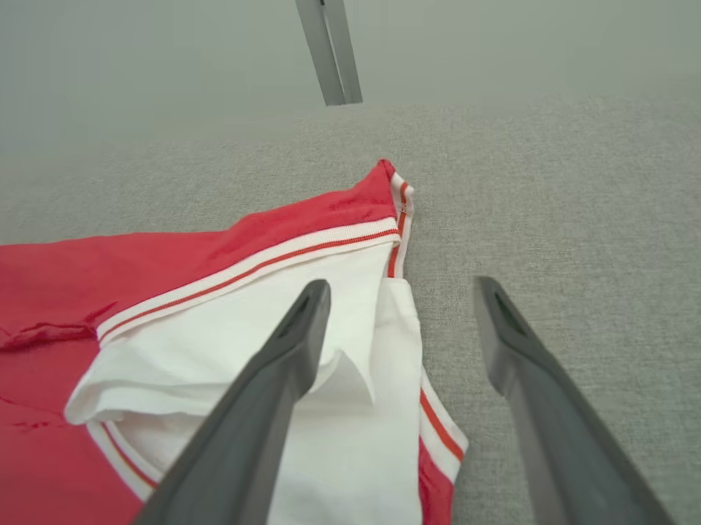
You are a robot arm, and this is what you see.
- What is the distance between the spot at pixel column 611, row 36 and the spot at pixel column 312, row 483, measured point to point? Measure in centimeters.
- Between the spot at pixel column 611, row 36 and the spot at pixel column 312, row 483, the distance is 71.0 cm.
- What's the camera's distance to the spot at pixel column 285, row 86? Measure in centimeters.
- The camera is separated from the spot at pixel column 285, row 86 by 68.6 cm.
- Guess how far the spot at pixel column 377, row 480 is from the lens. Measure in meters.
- Relative to the camera, the spot at pixel column 377, row 480 sits at a depth of 0.122 m.
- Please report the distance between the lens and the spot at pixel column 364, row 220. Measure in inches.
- Relative to the camera, the spot at pixel column 364, row 220 sits at a depth of 7.8 in.
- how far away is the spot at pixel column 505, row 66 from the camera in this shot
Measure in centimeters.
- Measured from the camera, the spot at pixel column 505, row 66 is 57.3 cm away.
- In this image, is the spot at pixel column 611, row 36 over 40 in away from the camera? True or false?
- False.
